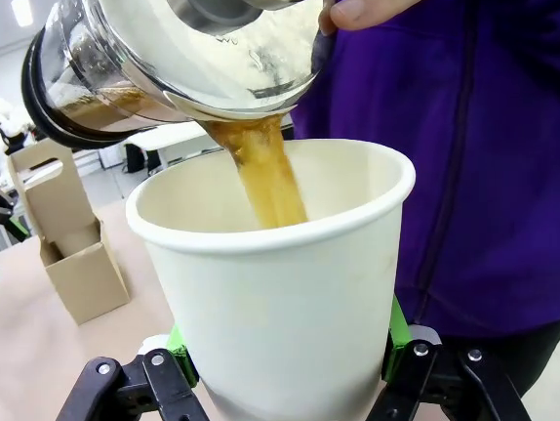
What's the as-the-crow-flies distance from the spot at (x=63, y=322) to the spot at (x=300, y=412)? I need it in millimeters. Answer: around 426 mm
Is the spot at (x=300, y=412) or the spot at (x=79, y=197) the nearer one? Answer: the spot at (x=300, y=412)
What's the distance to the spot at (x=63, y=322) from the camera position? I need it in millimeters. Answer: around 390 mm
